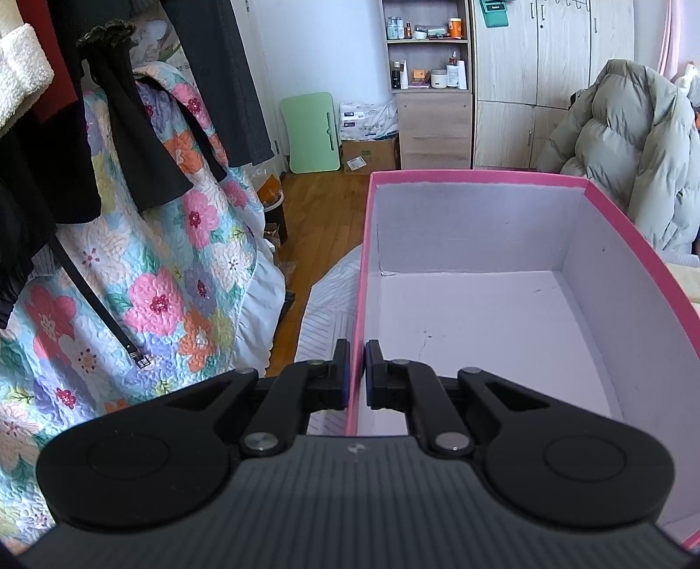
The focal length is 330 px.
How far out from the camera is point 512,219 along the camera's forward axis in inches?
10.49

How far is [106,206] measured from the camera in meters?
0.457

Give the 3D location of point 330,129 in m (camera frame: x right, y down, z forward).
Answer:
(-0.154, -0.980, 2.121)

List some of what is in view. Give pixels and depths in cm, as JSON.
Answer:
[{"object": "bed", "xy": [328, 302], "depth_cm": 30.3}, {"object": "quilt", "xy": [175, 245], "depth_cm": 76.1}, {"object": "pink box", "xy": [481, 177], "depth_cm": 24.6}]

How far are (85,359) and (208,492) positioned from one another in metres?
0.680

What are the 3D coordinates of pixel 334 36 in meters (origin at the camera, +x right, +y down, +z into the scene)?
(-0.119, -1.487, 1.695)

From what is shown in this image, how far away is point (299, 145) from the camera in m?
2.236

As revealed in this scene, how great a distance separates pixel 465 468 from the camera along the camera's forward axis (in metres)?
0.050

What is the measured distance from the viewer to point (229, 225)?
3.044 feet

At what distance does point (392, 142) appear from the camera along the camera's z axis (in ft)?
6.401

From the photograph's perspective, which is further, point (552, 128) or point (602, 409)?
point (552, 128)

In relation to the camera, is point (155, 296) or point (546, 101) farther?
point (546, 101)

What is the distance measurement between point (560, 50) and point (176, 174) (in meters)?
1.987

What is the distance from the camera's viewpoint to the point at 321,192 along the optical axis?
6.777 ft

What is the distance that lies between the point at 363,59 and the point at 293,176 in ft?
3.250

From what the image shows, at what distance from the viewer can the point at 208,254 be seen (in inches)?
34.90

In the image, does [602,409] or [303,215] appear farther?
[303,215]

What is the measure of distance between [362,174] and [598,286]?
206.1 cm
